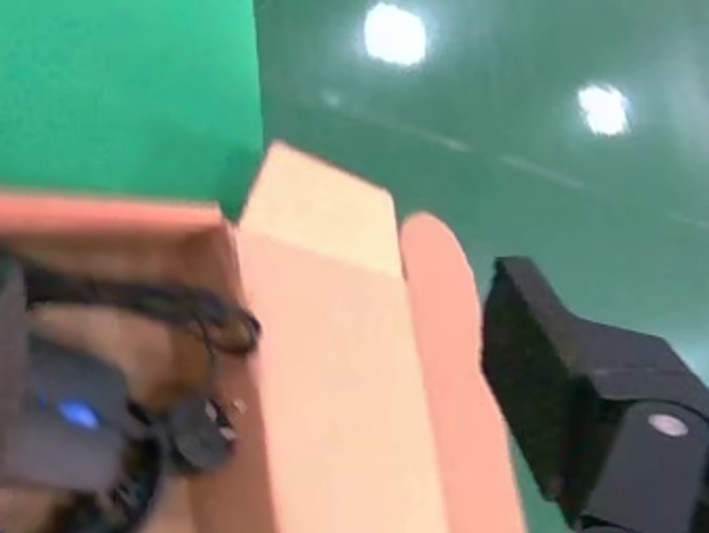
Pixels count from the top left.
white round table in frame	No
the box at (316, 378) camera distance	0.44 m
